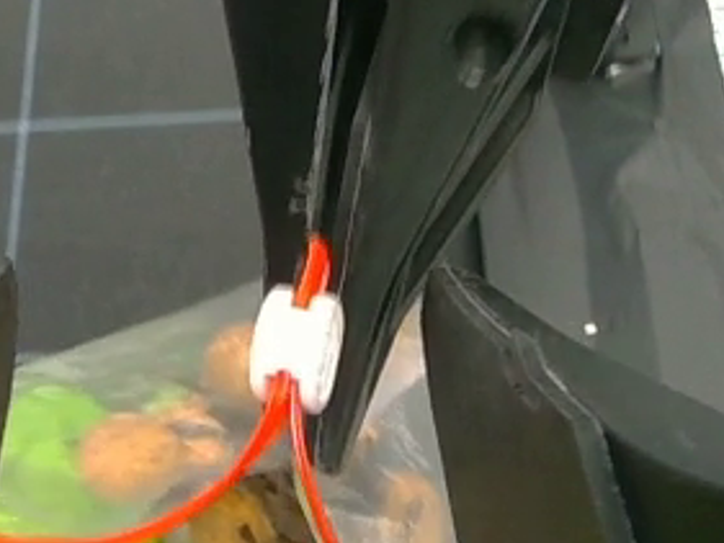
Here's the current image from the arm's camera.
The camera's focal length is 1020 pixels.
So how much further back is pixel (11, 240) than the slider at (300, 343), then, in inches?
10.6
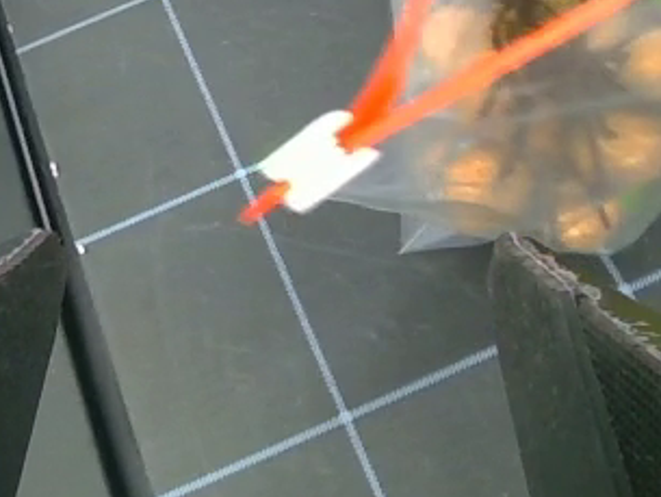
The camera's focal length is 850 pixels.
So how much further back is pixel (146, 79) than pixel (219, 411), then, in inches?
2.1
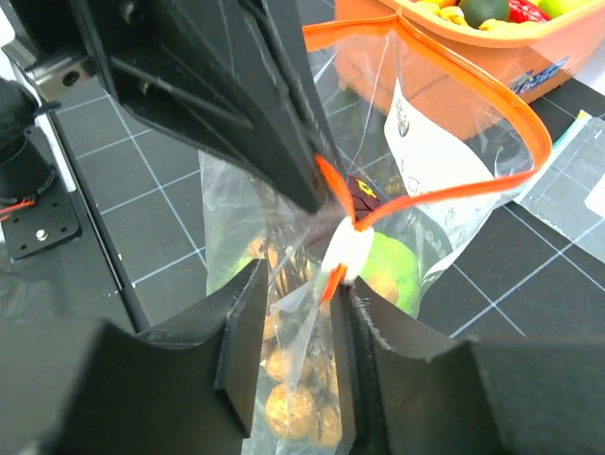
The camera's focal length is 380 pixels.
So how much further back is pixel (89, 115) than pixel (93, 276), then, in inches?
5.5
